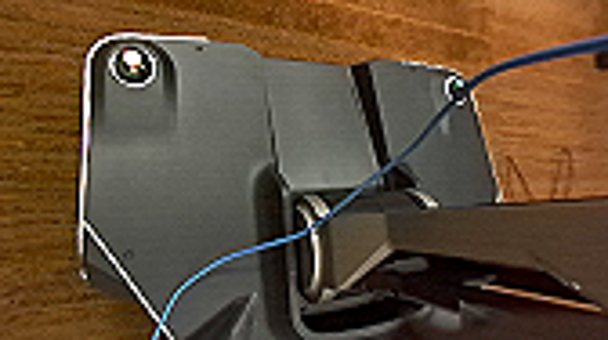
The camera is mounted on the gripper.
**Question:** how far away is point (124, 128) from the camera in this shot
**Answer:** 396 mm

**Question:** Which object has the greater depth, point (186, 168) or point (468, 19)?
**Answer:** point (468, 19)

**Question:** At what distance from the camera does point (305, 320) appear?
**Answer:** 400 mm

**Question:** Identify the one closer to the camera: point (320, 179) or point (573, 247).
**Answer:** point (573, 247)

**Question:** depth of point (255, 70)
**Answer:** 475 mm

